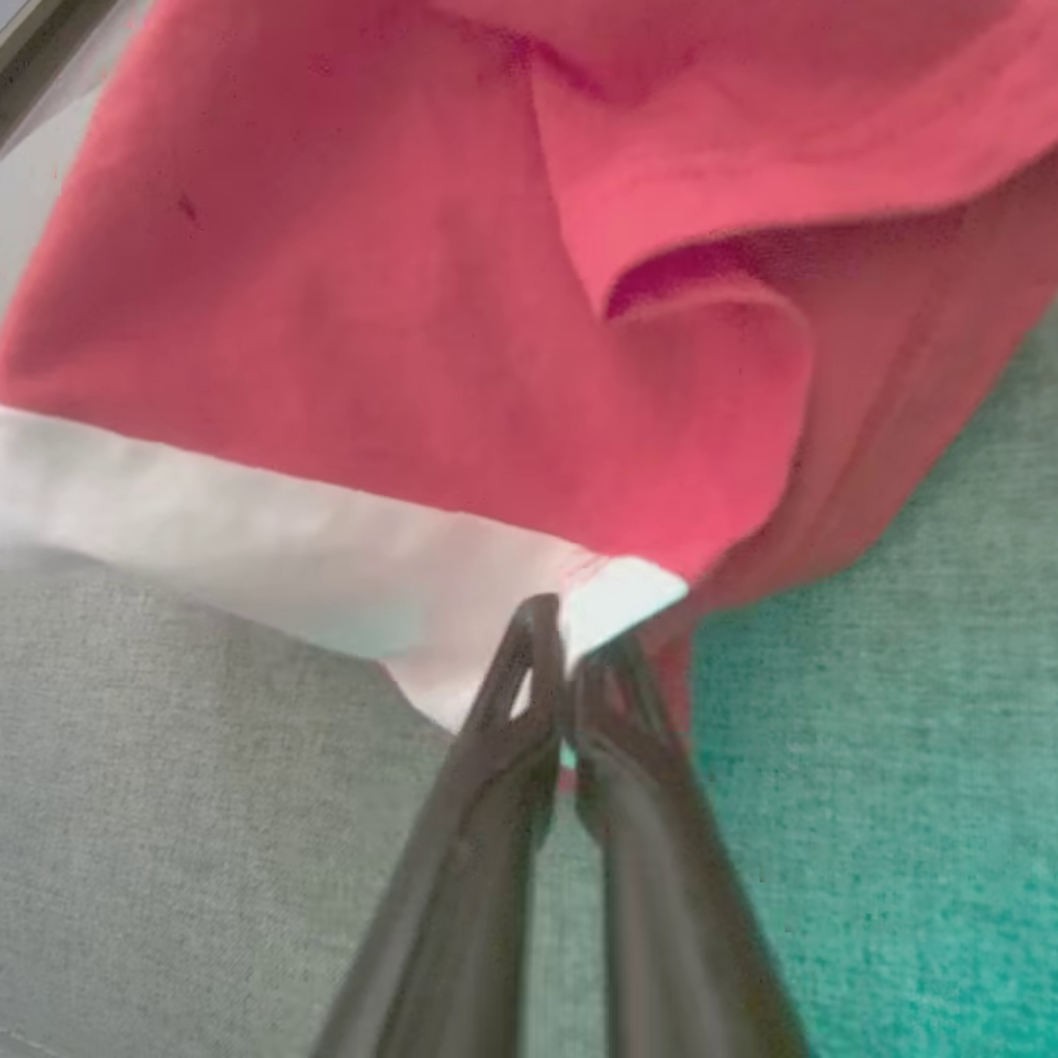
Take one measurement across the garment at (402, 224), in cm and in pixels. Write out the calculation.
Physical size ≈ 12.1 cm
Edge pixels: (90, 116), (964, 419)
Size in pixels = √((964 − 90)² + (419 − 116)²) = 925 px
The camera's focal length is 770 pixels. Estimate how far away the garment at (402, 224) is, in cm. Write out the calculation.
Depth = focal length × physical size ÷ size in pixels = 770 × 12.1 ÷ 925 = 10.1 cm
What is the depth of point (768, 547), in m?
0.10
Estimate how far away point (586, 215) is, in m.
0.09
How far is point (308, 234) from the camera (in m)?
0.10
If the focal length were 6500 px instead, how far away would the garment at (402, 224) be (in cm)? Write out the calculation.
Depth = focal length × physical size ÷ size in pixels = 6500 × 12.1 ÷ 925 = 85.0 cm
